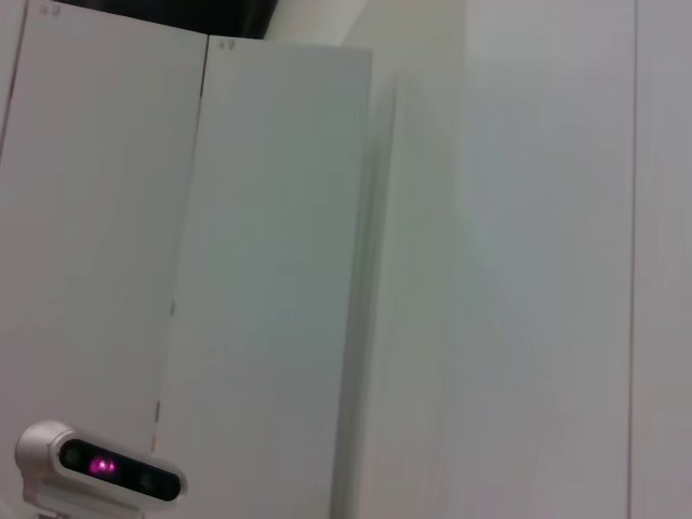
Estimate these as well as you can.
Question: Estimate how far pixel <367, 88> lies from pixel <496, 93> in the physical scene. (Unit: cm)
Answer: 54.1 cm.

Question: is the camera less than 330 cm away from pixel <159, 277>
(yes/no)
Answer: Yes.

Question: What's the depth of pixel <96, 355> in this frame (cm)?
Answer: 131.2 cm.

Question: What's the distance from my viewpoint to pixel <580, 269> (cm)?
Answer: 67.8 cm.

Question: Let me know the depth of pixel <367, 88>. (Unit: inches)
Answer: 54.1 in.

